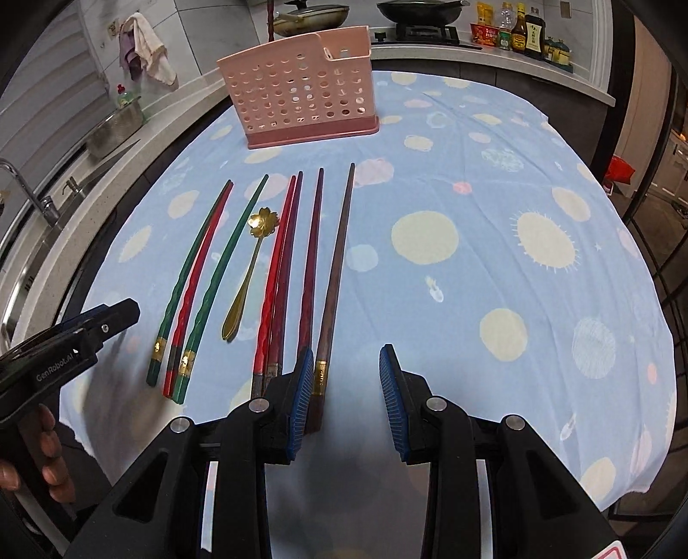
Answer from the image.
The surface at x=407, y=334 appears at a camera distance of 152 mm.
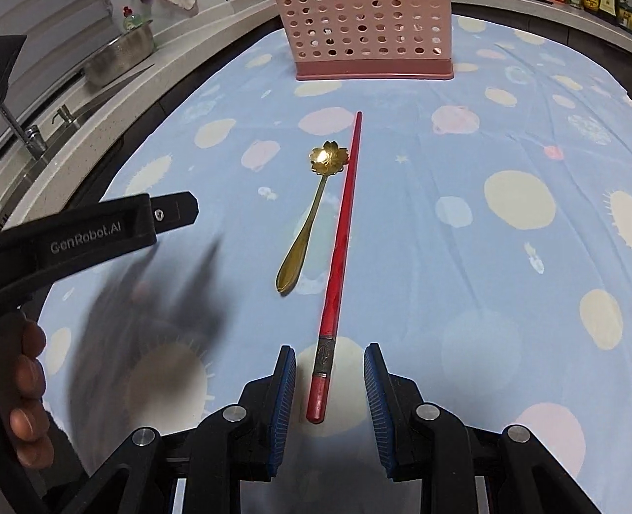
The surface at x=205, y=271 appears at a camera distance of 184 mm.
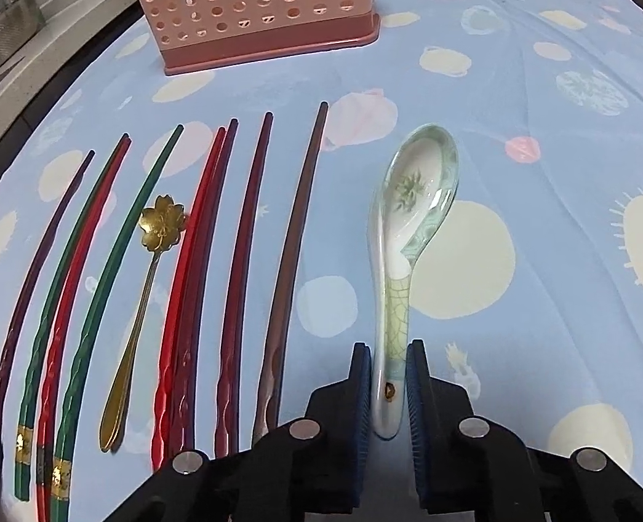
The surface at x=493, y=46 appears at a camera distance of 218 mm.
